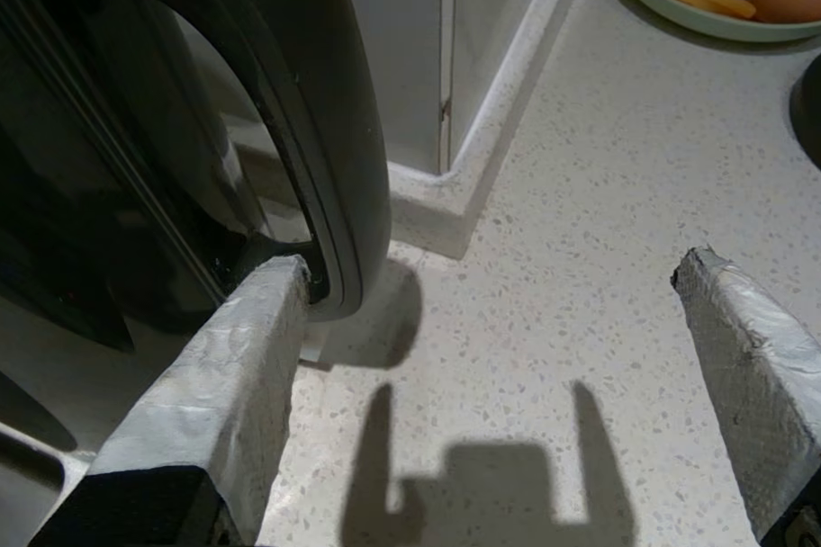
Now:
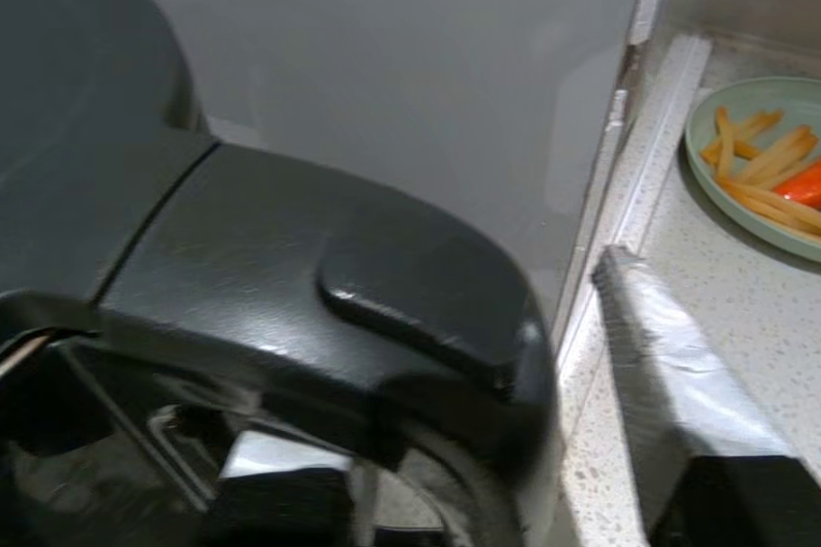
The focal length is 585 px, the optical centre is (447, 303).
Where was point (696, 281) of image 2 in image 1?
[607, 61]
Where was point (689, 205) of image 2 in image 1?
out of view
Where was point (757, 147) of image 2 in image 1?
out of view
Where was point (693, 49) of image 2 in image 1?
out of view
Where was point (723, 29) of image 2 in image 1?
out of view
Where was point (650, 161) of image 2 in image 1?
out of view
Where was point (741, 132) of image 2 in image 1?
out of view
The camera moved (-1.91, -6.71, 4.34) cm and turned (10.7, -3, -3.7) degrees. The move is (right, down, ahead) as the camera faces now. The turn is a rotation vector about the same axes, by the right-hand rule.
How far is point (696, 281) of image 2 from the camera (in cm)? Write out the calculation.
Match in image 1: (607, 61)
Lens distortion: small
Without the rotation = (607, 61) rotated by (-10.7, 3, 3.7) degrees = (642, 189)
Disparity in y = 189 - 281 = -92 px
Pixels from centre = 189 - 303 = -114 px
Depth = (focal length * move down - pixels from centre * move ahead) / disparity = (585 * (-6.71) - (-114) * 4.34) / (-92) = (-3925.35 - (-494.76)) / (-92) = -3430.59 / (-92) = 37.3 cm
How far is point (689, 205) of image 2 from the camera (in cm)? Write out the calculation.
Match in image 1: out of view, so can't triangulate
Estimated depth ~ 41.3 cm
